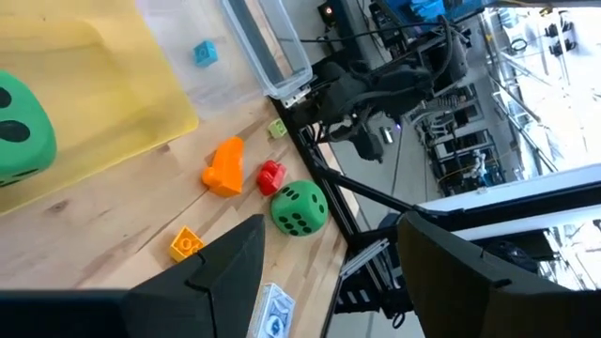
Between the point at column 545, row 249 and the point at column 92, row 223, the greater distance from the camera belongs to the point at column 545, row 249.
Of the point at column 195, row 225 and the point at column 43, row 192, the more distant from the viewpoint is the point at column 195, row 225.
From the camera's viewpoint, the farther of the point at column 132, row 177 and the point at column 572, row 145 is the point at column 572, row 145.
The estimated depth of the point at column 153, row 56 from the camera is 36 centimeters.
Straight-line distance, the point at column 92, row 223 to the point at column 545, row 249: 423 centimeters.
